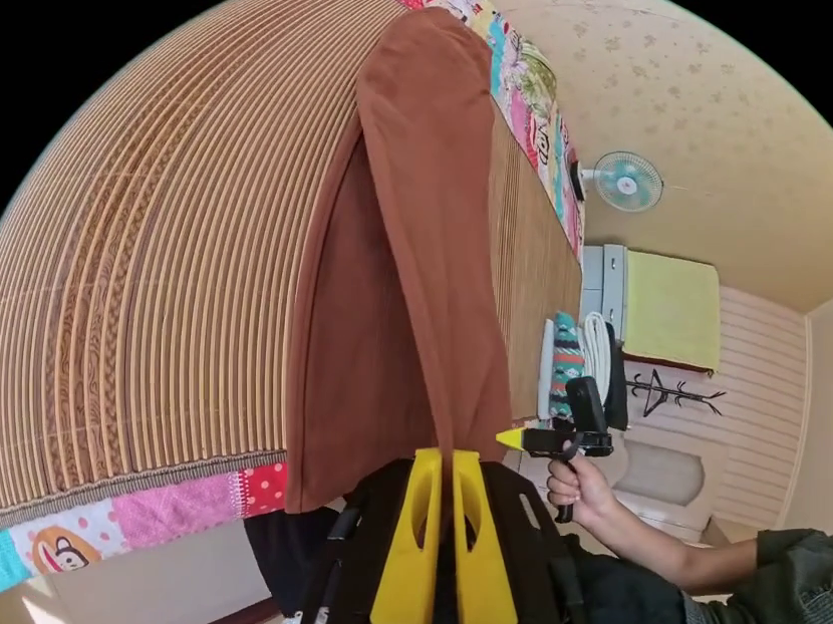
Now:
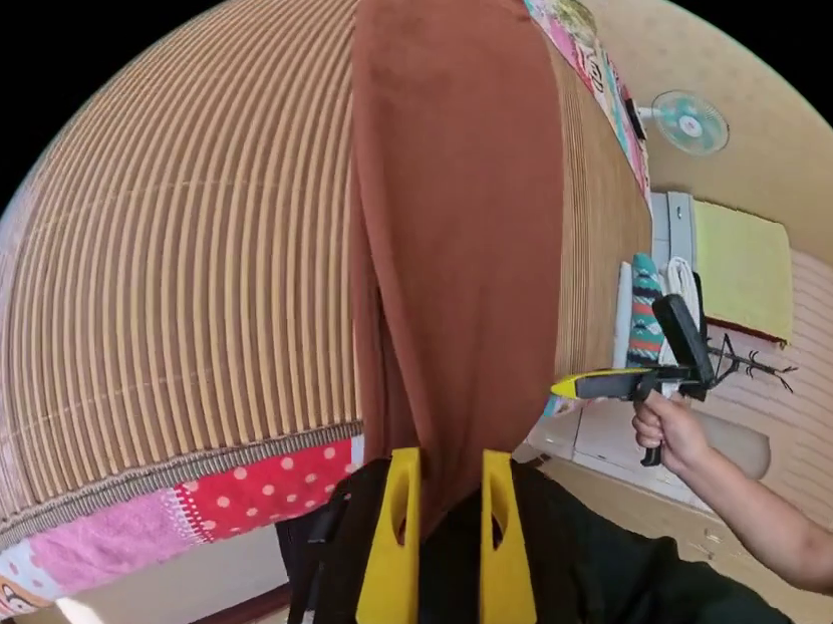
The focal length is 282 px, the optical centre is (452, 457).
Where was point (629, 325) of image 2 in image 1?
[551, 372]
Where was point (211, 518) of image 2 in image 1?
[255, 496]
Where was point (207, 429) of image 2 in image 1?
[266, 440]
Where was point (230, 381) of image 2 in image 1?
[282, 414]
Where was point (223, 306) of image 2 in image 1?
[281, 372]
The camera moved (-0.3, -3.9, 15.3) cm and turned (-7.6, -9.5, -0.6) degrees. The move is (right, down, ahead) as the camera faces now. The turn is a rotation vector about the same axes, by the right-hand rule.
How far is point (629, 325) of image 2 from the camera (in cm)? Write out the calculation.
Same point in image 1: (551, 372)
Lens distortion: too large to triangulate
Estimated depth ~ 60.2 cm
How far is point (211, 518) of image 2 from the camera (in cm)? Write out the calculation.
Same point in image 1: (255, 496)
Lens distortion: too large to triangulate
Estimated depth ~ 15.3 cm
